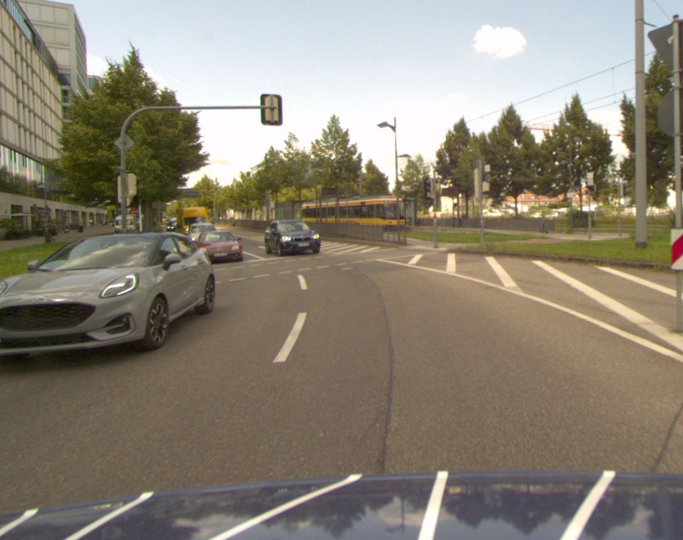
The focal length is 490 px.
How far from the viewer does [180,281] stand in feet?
26.6

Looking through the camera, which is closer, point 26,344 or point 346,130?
point 26,344

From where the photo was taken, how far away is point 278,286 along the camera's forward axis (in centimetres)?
1357

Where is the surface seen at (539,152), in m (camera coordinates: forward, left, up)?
(43.33, -18.83, 11.10)

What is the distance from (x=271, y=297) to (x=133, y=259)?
4.07m

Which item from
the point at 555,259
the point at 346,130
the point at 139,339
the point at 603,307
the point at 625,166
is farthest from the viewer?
the point at 625,166

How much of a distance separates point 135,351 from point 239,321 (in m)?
2.82

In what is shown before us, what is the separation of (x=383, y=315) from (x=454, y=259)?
29.2 feet

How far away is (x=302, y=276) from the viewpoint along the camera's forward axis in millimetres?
15337

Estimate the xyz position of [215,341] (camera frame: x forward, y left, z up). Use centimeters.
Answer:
(786, 173, -102)

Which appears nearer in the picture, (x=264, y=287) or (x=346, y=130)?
(x=264, y=287)

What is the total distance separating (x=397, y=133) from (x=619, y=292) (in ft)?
58.7

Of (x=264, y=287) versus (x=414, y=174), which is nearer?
(x=264, y=287)

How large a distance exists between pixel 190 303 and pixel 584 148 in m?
39.8

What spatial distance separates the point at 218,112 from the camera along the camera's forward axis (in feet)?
49.9

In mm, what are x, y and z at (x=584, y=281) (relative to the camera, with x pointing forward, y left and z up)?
(10056, -5350, -296)

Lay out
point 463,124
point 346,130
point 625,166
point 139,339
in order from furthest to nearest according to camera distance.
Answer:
point 463,124 > point 625,166 > point 346,130 > point 139,339

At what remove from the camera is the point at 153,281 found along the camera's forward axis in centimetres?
732

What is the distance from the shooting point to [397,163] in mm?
24696

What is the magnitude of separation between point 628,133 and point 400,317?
32.0m

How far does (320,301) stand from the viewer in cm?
1067

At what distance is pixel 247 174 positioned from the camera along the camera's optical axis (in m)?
72.1

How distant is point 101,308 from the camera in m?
6.42
